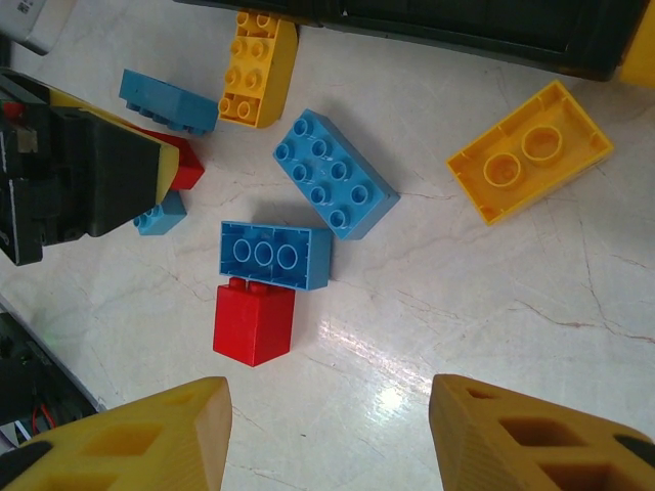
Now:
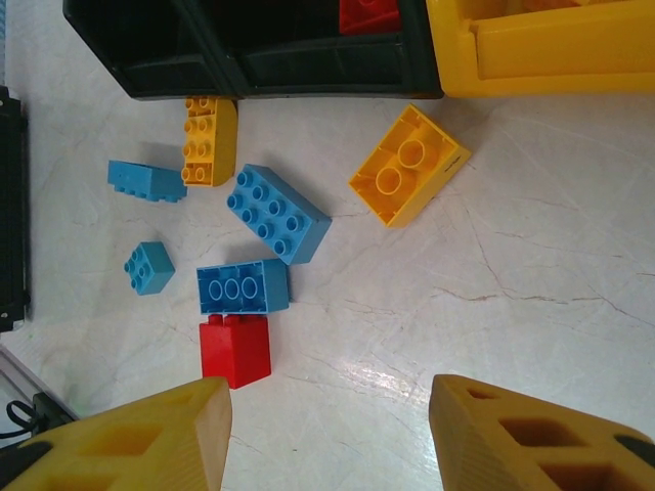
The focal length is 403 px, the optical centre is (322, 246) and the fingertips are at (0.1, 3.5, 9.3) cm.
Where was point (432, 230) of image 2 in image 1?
[529, 236]
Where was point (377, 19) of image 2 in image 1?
out of view
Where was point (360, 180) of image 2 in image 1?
[463, 161]
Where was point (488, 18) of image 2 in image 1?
out of view
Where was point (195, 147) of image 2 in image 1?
[241, 75]
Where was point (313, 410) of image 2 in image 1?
[334, 399]
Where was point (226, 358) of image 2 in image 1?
[246, 330]
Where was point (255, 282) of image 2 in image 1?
[295, 252]
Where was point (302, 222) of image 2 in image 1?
[371, 195]
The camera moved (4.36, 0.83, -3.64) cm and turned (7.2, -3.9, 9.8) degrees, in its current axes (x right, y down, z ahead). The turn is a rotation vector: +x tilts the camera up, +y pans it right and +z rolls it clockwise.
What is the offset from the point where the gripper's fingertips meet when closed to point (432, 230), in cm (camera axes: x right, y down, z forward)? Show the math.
Same point in image 1: (529, 236)
Lens distortion: small
Corrected for the turn = (529, 236) rotated by (-7.2, 3.9, -9.8) degrees = (564, 248)
Disparity in x = 564 - 432 = 132 px
Pixels from centre = 564 - 322 = 242 px
Depth = (focal length * move right - pixels from centre * move ahead) / disparity = (403 * 4.36 - 242 * (-3.64)) / 132 = (1757.08 - (-880.88)) / 132 = 2637.96 / 132 = 20.0 cm
Right of the camera = (x - centre x) * depth / focal length = (432 - 322) * 20.0 / 403 = 5.5 cm
Down from the camera = (y - centre y) * depth / focal length = (230 - 246) * 20.0 / 403 = -0.8 cm
Offset = (right, down, depth) - fingertips = (5.5, -0.8, 20.0) - (0.1, 3.5, 9.3) = (5.4, -4.3, 10.7) cm
Would the fingertips close on that exact spot? no
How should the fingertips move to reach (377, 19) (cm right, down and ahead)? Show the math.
Same point in image 1: out of view, so can't triangulate
Depth by eye ~ 18.3 cm
Right of the camera = (x - centre x) * depth / focal length = (377 - 322) * 18.3 / 403 = 2.5 cm
Down from the camera = (y - centre y) * depth / focal length = (19 - 246) * 18.3 / 403 = -10.3 cm
Offset = (right, down, depth) - fingertips = (2.5, -10.3, 18.3) - (0.1, 3.5, 9.3) = (2.4, -13.8, 9.0) cm
Would the fingertips close on that exact spot? no
